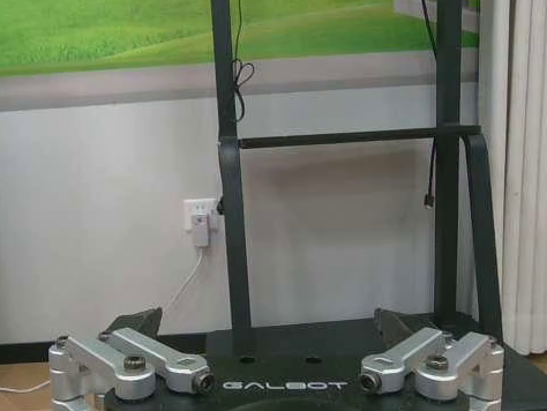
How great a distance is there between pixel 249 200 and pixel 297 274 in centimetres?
24.3

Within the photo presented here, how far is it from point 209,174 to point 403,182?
51.5 centimetres

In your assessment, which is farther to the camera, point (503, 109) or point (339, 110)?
point (339, 110)

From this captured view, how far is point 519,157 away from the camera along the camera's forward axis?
108.3 cm

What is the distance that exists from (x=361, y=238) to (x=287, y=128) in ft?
1.175

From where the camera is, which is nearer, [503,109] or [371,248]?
[503,109]

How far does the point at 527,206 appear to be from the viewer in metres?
1.098

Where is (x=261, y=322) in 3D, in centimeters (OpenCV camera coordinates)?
(-3.5, 32.5, 125.0)

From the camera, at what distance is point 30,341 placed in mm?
1220

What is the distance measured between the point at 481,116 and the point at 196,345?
94.8cm

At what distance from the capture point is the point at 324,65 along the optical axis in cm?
116.2

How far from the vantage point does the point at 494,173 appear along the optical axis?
3.606ft

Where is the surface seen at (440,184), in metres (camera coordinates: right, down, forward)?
(0.403, -0.052, 1.122)

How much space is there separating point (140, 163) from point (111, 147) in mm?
84

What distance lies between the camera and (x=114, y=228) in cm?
118.6

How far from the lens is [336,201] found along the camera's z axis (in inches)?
48.05

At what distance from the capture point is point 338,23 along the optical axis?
1.148 metres

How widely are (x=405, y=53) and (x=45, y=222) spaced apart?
1036 mm

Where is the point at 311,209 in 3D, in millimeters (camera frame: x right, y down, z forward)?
(99, 11, 1219)

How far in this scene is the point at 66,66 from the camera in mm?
1111

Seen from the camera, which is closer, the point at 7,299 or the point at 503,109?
the point at 503,109
